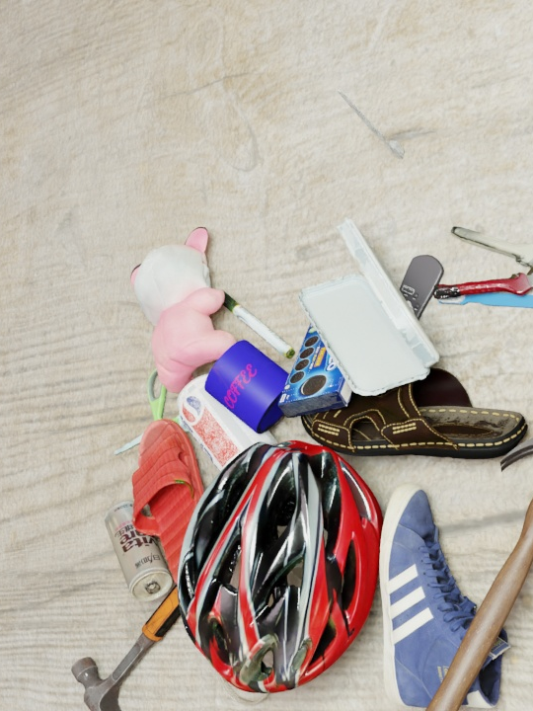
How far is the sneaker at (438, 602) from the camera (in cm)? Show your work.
Edges: (414, 485), (424, 707)
Physical span across the view: about 23.0 cm
Span in pixels = sqrt((424 - 414)^2 + (707 - 485)^2) = 222 px
Focal length: about 910 px
Depth = focal length * physical span / span in pixels = 910 * 23.0 / 222 = 94.3 cm
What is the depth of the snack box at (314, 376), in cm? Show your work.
Edges: (311, 325), (311, 414)
Physical span across the view: about 10.3 cm
Span in pixels = 414 - 325 = 89 px
Depth = focal length * physical span / span in pixels = 910 * 10.3 / 89 = 105.3 cm
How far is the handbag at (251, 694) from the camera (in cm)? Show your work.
Edges: (301, 563), (241, 702)
Physical span across the view: about 18.0 cm
Span in pixels = sqrt((301 - 241)^2 + (702 - 563)^2) = 151 px
Depth = focal length * physical span / span in pixels = 910 * 18.0 / 151 = 108.5 cm
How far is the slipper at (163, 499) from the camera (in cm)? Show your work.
Edges: (162, 419), (174, 579)
Physical span across the view: about 20.3 cm
Span in pixels = sqrt((174 - 162)^2 + (579 - 419)^2) = 160 px
Depth = focal length * physical span / span in pixels = 910 * 20.3 / 160 = 115.5 cm
